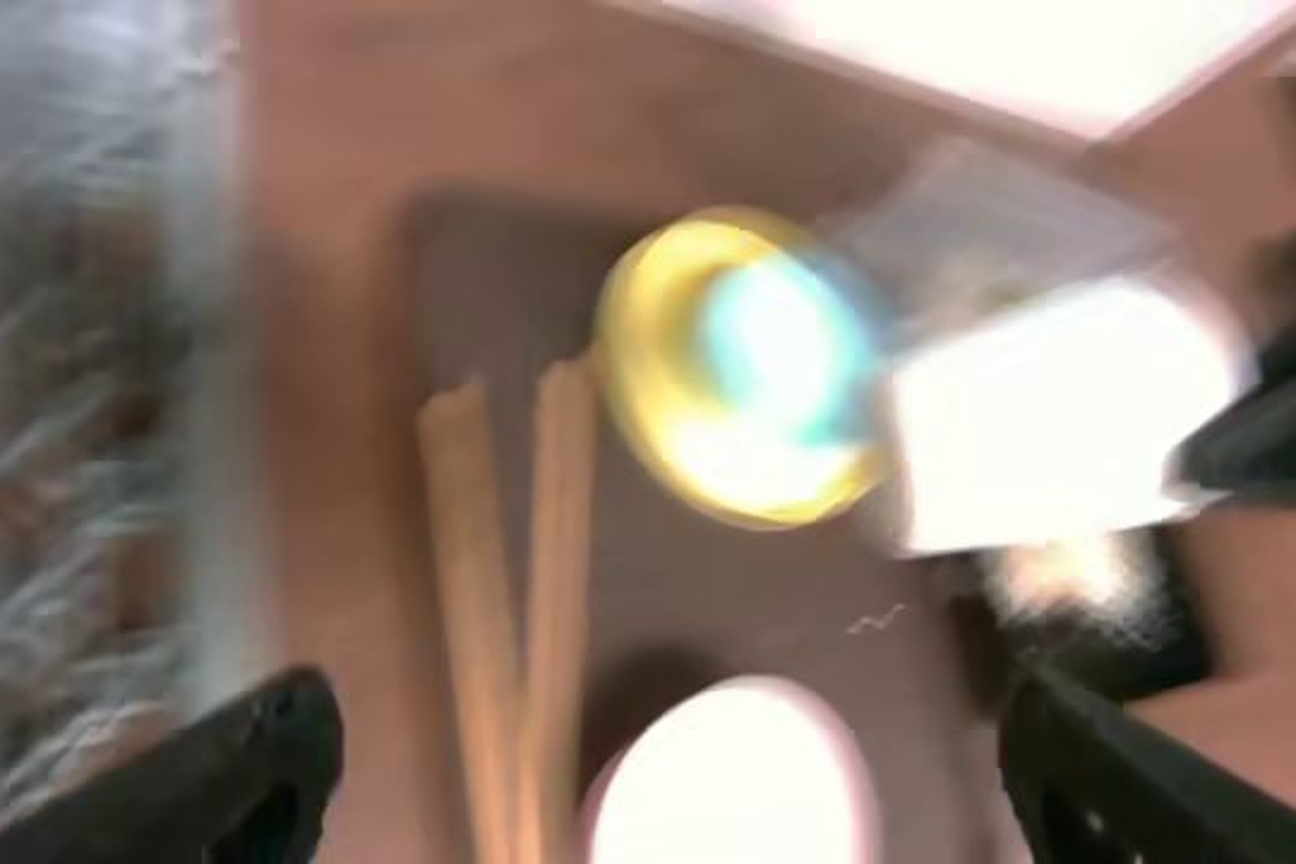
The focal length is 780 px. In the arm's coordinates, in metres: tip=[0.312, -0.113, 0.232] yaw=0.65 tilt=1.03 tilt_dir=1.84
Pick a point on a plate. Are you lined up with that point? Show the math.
Plate: at (735, 358)
Where the gripper would land, going straight down: (314, 777)
Gap right in the picture ≈ 0.164 m
Gap up in the picture ≈ 0.211 m
Picture right, in the arm's axes = (cos(yaw), sin(yaw)) = (cos(0.65), sin(0.65)) = (0.796, 0.605)
Picture up, in the arm's axes = (-sin(yaw), cos(yaw)) = (-0.605, 0.796)
Move = gap right · picture right + gap up · picture up = 0.164 · (0.796, 0.605) + 0.211 · (-0.605, 0.796) = (0.003, 0.267) m
Goal = tip + move = (0.312, -0.113) + (0.003, 0.267) = (0.315, 0.154) m
Length of the move = √(0.003² + 0.267²) = 0.267 m
Lined up (within 0.02 m)? 0.267 ≥ 0.02, so no
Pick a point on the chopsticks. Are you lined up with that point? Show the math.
Chopsticks: at (478, 582)
Where the gripper would land, going straight down: (314, 777)
Gap right in the picture ≈ 0.052 m
Gap up in the picture ≈ 0.080 m
Picture right, in the arm's axes = (cos(yaw), sin(yaw)) = (cos(0.65), sin(0.65)) = (0.796, 0.605)
Picture up, in the arm's axes = (-sin(yaw), cos(yaw)) = (-0.605, 0.796)
Move = gap right · picture right + gap up · picture up = 0.052 · (0.796, 0.605) + 0.080 · (-0.605, 0.796) = (-0.007, 0.095) m
Goal = tip + move = (0.312, -0.113) + (-0.007, 0.095) = (0.305, -0.018) m
Length of the move = √((-0.007)² + 0.095²) = 0.095 m
Lined up (within 0.02 m)? 0.095 ≥ 0.02, so no
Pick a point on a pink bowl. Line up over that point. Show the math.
Pink bowl: at (721, 781)
Where the gripper would land, going straight down: (314, 777)
Gap right in the picture ≈ 0.167 m
Gap up in the picture ≈ 0.004 m
Picture right, in the arm's axes = (cos(yaw), sin(yaw)) = (cos(0.65), sin(0.65)) = (0.796, 0.605)
Picture up, in the arm's axes = (-sin(yaw), cos(yaw)) = (-0.605, 0.796)
Move = gap right · picture right + gap up · picture up = 0.167 · (0.796, 0.605) + 0.004 · (-0.605, 0.796) = (0.131, 0.104) m
Goal = tip + move = (0.312, -0.113) + (0.131, 0.104) = (0.443, -0.009) m
Length of the move = √(0.131² + 0.104²) = 0.167 m
Lined up to begin with (within 0.02 m)? 0.167 ≥ 0.02, so no
